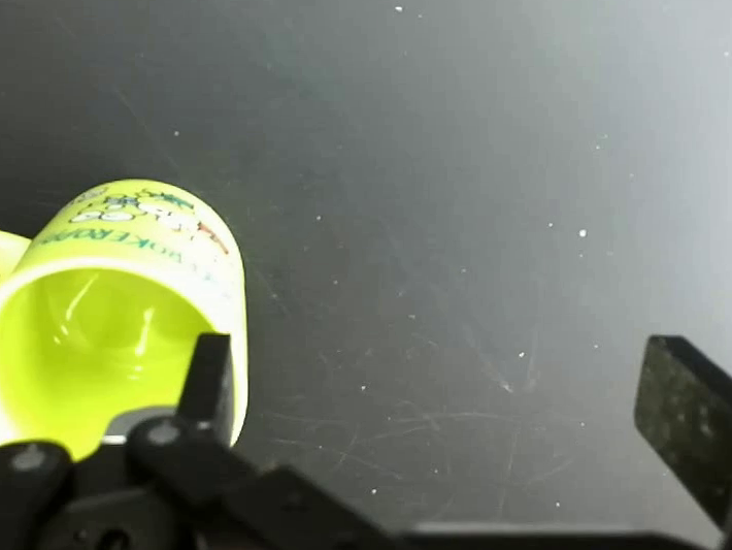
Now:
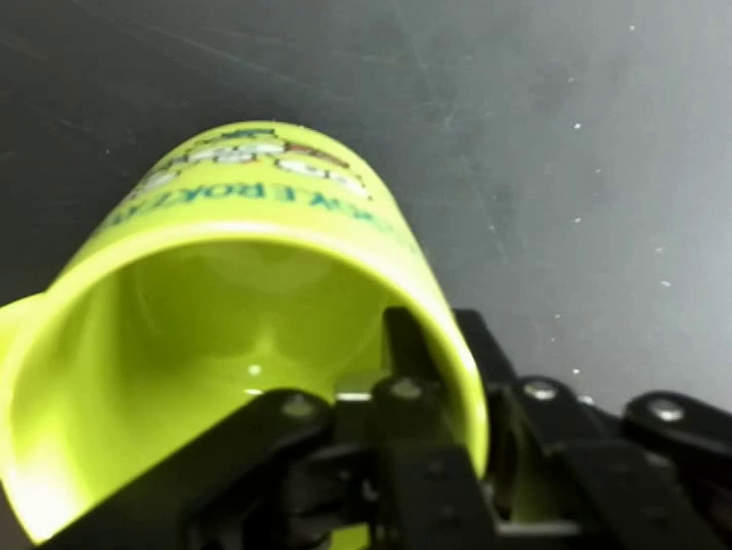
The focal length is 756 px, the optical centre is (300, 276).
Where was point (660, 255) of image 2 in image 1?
[403, 297]
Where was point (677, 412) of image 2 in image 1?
on the gripper
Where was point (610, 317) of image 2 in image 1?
[378, 345]
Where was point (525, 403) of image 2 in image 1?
on the gripper
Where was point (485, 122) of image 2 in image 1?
[252, 224]
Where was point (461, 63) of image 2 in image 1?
[225, 187]
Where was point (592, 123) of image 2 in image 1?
[330, 214]
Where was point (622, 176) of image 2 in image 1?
[361, 247]
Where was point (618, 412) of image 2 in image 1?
[402, 412]
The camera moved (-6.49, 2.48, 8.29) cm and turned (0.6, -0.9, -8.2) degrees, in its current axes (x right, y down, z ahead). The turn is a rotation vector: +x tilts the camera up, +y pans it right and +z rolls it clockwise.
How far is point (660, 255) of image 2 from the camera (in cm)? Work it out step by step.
In image 1: (403, 297)
Lens distortion: small
Corrected for the turn = (403, 297) rotated by (-0.6, 0.9, 8.2) degrees = (411, 320)
Parallax in x = 411 - 660 = -249 px
Pixels from centre = 411 - 300 = 111 px
Depth = (focal length * move right - pixels from centre * move ahead) / parallax = (756 * (-6.49) - 111 * 8.29) / (-249) = (-4906.44 - 920.19) / (-249) = -5826.63 / (-249) = 23.4 cm
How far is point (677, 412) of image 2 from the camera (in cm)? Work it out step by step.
In image 1: it moves with the camera, so can't triangulate
Depth: about 11.9 cm
